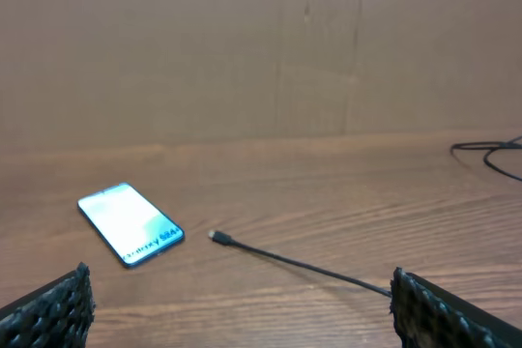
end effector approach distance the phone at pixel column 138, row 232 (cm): 23.0
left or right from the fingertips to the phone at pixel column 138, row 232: left
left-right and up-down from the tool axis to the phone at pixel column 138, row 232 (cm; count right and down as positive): -12.3, 15.1
